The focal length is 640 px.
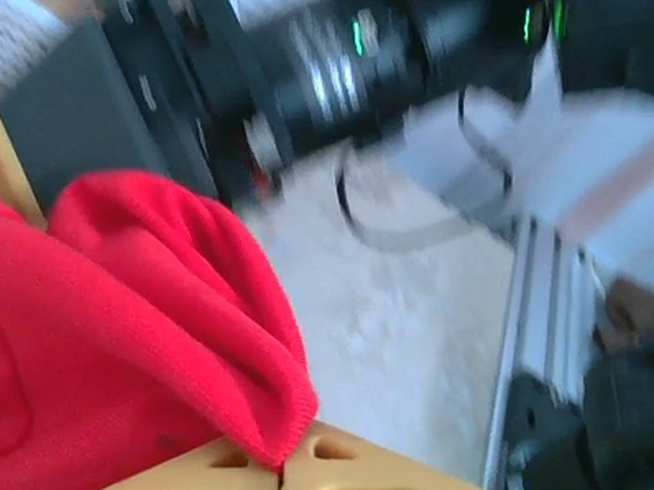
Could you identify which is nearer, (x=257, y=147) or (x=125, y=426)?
(x=125, y=426)

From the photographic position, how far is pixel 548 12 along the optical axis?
20.1cm

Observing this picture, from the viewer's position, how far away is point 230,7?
177 mm

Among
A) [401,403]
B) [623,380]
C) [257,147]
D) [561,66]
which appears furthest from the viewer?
[401,403]

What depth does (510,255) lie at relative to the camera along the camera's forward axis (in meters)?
0.62

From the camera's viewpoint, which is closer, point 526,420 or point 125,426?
point 125,426

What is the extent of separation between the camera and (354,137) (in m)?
0.22

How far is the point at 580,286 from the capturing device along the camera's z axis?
64.4 cm

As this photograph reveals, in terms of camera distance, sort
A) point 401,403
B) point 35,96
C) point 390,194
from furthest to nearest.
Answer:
point 390,194, point 401,403, point 35,96

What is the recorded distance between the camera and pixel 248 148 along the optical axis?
18.6 cm

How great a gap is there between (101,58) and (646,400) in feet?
1.08

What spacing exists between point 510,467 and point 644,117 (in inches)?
13.40

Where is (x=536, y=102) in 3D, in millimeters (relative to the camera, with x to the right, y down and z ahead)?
(195, -133, 610)

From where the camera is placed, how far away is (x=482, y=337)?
532mm

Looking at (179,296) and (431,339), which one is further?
(431,339)

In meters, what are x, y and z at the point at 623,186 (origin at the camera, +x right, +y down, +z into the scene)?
(0.284, -0.057, 0.637)

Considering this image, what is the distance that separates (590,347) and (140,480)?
0.58 metres

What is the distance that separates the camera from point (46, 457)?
0.10 m

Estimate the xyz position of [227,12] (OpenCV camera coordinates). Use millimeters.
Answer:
(-28, -66, 176)

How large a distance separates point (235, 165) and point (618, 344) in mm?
497

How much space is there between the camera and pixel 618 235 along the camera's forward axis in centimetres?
67.0

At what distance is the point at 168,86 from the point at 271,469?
0.13 meters

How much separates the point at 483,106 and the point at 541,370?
0.25m
